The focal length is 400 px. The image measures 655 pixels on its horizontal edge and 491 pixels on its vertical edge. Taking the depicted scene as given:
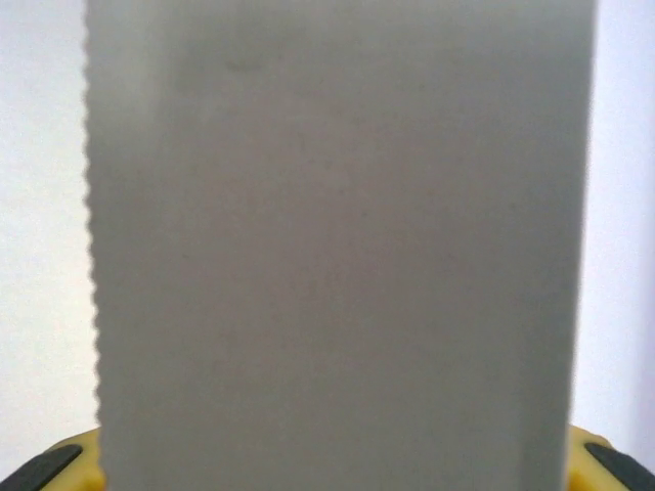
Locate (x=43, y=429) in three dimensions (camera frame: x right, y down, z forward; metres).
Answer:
(-0.085, 0.055, 0.117)

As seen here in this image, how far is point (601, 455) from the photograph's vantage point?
6.1 centimetres

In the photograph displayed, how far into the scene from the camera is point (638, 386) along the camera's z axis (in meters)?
0.423

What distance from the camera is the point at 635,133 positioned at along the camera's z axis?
0.341m

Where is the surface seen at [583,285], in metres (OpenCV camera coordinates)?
(0.205, 0.033, 0.320)

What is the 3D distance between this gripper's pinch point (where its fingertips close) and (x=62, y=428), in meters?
0.089

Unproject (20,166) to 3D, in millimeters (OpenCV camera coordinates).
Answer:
(-85, -22, 109)

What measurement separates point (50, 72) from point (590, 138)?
334 millimetres

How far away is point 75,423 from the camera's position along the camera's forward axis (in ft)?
0.402

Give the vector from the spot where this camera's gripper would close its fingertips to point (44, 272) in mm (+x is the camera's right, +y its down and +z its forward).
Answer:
(-84, -28, 21)

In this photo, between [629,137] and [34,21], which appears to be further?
[629,137]

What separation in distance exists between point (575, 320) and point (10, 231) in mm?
362

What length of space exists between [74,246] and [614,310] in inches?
16.56

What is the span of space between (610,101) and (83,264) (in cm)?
36.8

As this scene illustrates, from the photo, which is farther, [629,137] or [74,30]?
[629,137]

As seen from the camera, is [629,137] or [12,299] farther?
[629,137]

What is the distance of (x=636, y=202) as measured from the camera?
1.183 ft

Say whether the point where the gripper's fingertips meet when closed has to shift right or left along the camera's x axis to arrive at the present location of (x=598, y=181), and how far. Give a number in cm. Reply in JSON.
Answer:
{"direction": "right", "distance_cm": 21.2}

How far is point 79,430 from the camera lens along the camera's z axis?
0.405ft

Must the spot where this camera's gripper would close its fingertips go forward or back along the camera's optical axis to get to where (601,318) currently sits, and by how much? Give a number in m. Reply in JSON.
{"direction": "forward", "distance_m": 0.253}

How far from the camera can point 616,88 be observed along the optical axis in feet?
1.025

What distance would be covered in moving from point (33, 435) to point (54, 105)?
0.096 m

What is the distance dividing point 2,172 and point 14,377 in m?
0.057

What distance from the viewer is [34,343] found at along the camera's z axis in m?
0.114

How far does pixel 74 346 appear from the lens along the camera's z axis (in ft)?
0.395
